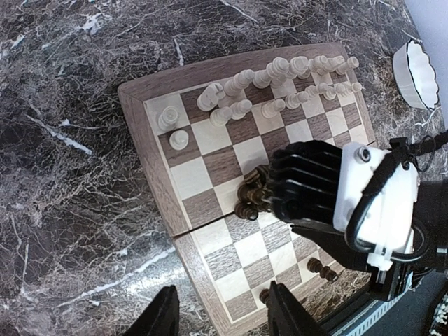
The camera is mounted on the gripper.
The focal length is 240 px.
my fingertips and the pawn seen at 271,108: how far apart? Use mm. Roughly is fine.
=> About 176mm straight-line.
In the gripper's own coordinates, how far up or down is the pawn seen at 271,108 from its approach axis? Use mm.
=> Move the gripper 50mm up.
